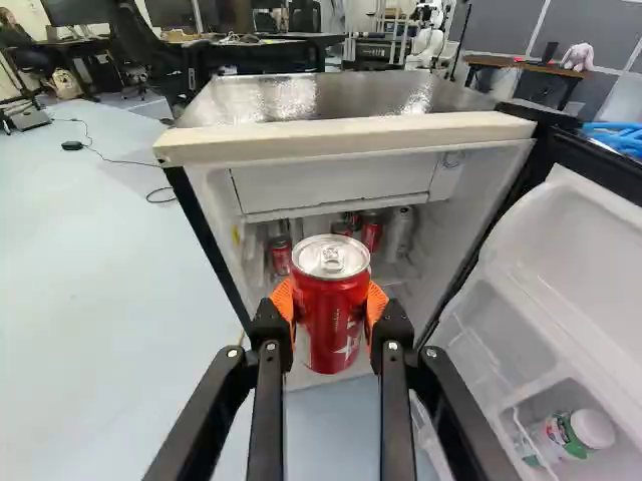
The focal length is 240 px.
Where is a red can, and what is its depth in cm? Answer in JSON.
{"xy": [331, 321], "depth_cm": 17.5}
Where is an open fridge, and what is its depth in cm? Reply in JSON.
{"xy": [346, 137], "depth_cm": 25.6}
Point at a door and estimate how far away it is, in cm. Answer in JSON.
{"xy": [593, 251], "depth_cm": 25.8}
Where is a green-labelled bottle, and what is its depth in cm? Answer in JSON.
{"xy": [593, 430], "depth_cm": 25.6}
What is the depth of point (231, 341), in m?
0.894
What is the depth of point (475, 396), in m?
0.401
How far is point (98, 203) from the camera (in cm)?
155.5
